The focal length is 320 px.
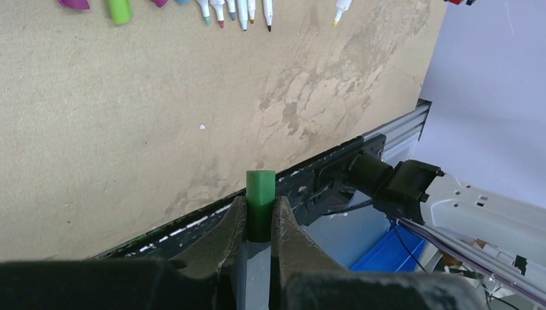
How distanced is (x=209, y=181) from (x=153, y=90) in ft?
0.400

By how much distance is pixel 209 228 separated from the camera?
371 millimetres

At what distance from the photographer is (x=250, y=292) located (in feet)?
1.592

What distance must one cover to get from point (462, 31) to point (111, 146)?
0.664 meters

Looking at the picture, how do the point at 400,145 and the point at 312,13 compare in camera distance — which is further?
the point at 400,145

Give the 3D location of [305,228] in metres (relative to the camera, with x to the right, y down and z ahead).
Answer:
(0.056, 0.124, 0.534)

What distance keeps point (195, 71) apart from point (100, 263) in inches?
10.14

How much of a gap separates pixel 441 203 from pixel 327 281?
17.15 inches

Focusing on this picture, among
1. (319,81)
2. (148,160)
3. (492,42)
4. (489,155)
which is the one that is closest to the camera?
(148,160)

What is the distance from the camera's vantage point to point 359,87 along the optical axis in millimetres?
474

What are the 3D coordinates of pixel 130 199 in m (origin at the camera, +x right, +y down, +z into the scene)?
(-0.127, 0.039, 0.284)

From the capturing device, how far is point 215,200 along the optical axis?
0.362 metres

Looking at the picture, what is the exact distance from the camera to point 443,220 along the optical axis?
413 millimetres

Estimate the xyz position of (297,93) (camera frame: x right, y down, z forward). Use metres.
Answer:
(0.030, -0.074, 0.382)

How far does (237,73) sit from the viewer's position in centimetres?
30.5

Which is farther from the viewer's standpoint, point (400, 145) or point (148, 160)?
point (400, 145)

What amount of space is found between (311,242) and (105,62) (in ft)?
0.672

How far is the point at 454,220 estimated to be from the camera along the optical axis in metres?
0.402

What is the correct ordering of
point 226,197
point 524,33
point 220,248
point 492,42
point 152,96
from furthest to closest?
point 492,42 → point 524,33 → point 226,197 → point 152,96 → point 220,248

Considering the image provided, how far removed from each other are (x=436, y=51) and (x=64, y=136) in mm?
691

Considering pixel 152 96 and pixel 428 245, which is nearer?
pixel 152 96

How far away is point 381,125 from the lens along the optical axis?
1.940 feet

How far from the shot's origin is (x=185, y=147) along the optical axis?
0.301 metres
